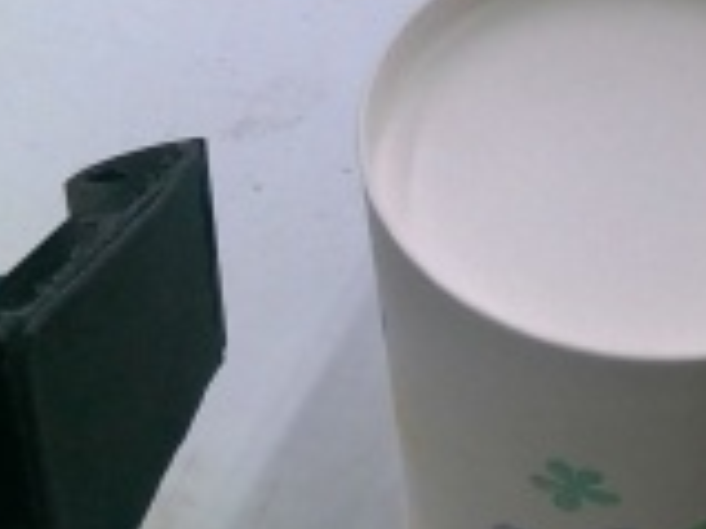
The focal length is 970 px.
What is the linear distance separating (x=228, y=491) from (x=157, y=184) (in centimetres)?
17.4

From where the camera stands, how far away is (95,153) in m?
0.361

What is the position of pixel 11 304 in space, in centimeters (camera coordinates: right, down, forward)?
(-2.4, 0.3, 7.5)

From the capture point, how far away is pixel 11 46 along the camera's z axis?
0.414 metres

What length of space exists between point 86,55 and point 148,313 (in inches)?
13.59

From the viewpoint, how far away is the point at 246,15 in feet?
1.458

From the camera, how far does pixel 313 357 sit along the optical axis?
29.1 cm

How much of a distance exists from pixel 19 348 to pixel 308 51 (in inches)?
14.36

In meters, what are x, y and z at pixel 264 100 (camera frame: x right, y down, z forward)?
(-0.034, -0.066, 0.392)

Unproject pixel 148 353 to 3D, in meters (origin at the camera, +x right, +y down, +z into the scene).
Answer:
(-0.018, 0.008, 0.091)

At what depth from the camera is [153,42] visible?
16.61 inches

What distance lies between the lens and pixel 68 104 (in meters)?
0.385

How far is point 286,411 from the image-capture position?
27.6 centimetres

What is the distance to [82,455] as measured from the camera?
0.079 m

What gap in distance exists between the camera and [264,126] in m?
0.378

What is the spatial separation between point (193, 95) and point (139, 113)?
0.074ft
